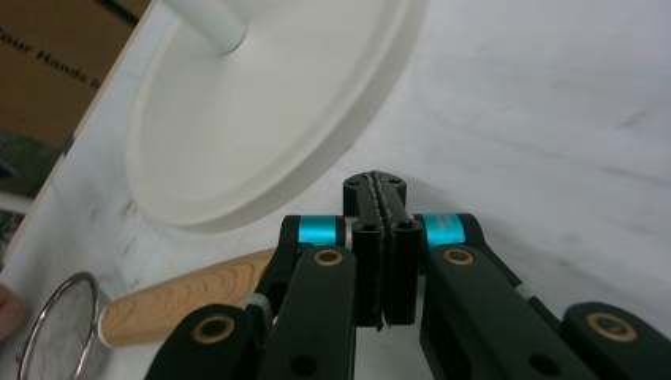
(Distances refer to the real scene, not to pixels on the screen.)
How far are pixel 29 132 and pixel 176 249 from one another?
173.8 cm

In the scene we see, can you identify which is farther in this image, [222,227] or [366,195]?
[222,227]

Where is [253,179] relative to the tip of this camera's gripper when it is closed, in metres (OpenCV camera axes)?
(-0.041, -0.010, 0.025)

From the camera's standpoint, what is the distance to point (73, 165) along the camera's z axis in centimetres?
30.9

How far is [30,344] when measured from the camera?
0.718 ft

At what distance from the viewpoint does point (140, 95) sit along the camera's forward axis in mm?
243

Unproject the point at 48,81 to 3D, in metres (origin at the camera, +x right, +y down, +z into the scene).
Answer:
(-1.155, -0.434, 1.374)

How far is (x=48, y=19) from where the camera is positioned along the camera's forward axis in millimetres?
1295

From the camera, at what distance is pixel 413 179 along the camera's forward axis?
0.109 metres

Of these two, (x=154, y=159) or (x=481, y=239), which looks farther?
(x=154, y=159)

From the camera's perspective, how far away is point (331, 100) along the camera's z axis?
5.02 inches

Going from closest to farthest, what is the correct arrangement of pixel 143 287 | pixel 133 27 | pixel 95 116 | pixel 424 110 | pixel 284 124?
pixel 424 110
pixel 284 124
pixel 143 287
pixel 95 116
pixel 133 27

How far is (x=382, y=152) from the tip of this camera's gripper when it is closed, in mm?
22

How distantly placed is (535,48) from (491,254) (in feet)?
0.215

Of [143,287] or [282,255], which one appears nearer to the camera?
[282,255]

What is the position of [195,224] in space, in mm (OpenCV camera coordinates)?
(-61, 15, 150)

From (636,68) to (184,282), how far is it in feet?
0.511

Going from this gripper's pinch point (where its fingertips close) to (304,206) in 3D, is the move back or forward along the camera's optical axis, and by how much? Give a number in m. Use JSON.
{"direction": "forward", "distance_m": 0.019}

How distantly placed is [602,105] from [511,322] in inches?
2.69

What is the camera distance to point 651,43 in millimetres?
85

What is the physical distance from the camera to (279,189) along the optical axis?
0.132m

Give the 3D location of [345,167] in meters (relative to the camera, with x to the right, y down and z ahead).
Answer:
(0.004, -0.008, 0.127)

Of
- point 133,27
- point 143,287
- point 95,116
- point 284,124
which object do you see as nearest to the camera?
point 284,124

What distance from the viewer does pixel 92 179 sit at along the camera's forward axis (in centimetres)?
27.0

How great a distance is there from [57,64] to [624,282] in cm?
182.5

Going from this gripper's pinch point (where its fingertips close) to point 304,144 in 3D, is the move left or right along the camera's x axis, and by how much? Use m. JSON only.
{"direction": "left", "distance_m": 0.020}

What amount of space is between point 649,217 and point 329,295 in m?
0.071
